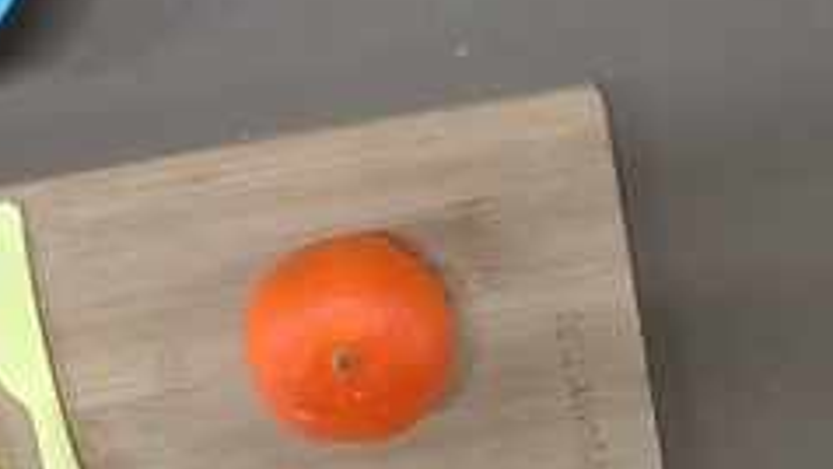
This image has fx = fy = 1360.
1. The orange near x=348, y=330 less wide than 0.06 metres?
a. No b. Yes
a
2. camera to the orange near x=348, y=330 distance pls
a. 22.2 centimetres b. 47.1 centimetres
b
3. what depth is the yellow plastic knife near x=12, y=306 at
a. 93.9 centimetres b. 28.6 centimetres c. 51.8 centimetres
c
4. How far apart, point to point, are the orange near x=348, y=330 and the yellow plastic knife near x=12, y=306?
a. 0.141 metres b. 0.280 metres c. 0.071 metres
a
